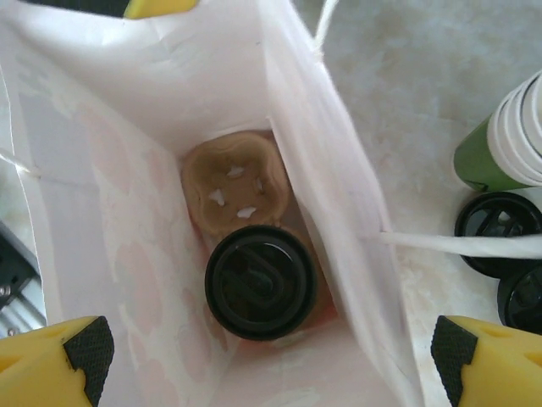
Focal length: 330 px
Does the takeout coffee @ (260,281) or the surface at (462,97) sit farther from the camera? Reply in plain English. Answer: As for the takeout coffee @ (260,281) and the surface at (462,97), the farther away is the surface at (462,97).
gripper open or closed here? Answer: open, fingers wide apart
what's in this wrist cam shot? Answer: Looking down into an open white paper bag holding a black-lidded cup and a brown moulded cup carrier, with stacked cups and black lids on the surface to the right and yellow gripper fingers at the bottom corners.
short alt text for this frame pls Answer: Black-lidded cup inside a white paper bag
